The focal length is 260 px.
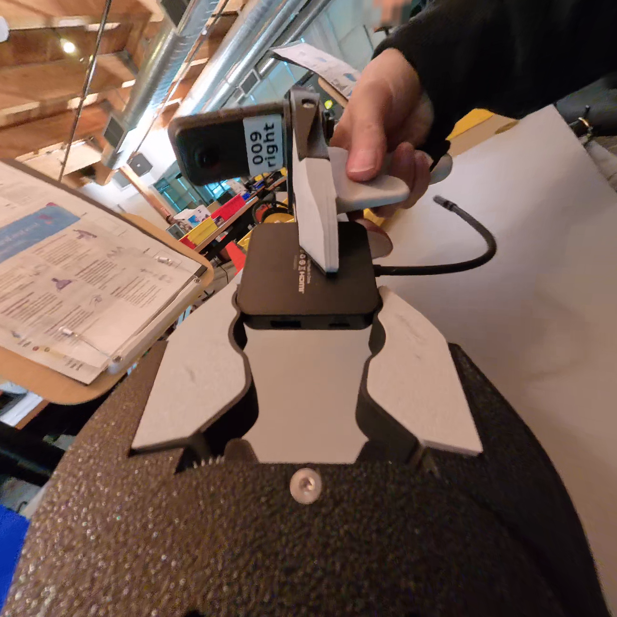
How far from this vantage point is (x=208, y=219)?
6.750 ft

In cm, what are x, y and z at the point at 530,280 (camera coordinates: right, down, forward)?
(18.6, -2.3, 21.8)

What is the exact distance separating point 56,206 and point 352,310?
631mm

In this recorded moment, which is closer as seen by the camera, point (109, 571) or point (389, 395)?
point (109, 571)

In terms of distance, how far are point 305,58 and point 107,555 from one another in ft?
4.86

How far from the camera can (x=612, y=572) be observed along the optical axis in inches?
4.01

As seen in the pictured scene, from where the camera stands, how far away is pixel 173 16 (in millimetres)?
2946

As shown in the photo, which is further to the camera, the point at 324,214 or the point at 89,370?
the point at 89,370

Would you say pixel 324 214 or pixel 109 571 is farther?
pixel 324 214

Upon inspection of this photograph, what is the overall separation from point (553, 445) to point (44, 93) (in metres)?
5.61

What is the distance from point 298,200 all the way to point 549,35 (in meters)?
0.22

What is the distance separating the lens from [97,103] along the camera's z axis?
472.5 cm

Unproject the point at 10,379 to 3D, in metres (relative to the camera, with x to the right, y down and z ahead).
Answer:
(-0.379, 0.090, 0.329)

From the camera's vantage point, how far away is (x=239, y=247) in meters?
3.78

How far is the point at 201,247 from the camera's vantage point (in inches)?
74.74

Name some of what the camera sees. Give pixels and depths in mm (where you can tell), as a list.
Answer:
- black cable [469,265]
- black HDMI switch [300,287]: 113 mm
- white table [517,334]: 191 mm

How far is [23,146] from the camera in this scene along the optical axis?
13.198ft

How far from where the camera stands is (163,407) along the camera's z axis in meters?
0.07
